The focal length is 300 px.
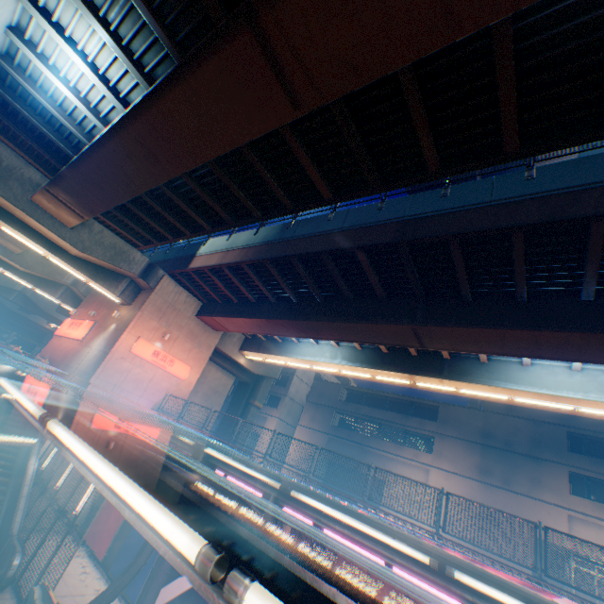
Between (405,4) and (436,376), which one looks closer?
(405,4)

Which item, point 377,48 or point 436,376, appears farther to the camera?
point 436,376

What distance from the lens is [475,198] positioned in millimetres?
10281

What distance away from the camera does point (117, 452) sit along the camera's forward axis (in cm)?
215

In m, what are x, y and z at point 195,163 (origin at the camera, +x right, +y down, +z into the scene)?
(-3.28, -4.27, 9.32)

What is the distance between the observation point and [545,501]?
74.6 ft

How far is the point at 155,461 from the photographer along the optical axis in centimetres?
193

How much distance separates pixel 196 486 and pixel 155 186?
11.7 meters

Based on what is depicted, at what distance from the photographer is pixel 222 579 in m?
1.29

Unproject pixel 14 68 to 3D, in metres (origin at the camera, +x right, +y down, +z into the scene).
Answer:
(-10.11, -8.22, 10.62)

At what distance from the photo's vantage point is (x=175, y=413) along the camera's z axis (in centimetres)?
2125

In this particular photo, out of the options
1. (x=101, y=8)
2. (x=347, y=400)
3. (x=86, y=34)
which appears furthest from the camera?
(x=347, y=400)

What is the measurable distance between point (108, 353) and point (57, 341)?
10.5 metres

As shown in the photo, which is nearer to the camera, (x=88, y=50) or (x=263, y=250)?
(x=88, y=50)

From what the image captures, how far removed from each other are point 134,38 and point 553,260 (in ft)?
46.4

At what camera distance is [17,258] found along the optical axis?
25453 mm

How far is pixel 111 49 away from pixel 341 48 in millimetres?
7205

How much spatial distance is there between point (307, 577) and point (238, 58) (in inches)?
321

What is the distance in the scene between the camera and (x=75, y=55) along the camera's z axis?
29.8ft

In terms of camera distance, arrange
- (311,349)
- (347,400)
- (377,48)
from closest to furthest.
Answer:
1. (377,48)
2. (311,349)
3. (347,400)

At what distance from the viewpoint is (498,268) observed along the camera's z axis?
10.6 m

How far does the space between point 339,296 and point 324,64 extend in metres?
11.0

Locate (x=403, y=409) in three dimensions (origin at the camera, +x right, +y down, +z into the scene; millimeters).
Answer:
(11086, 11705, 33000)
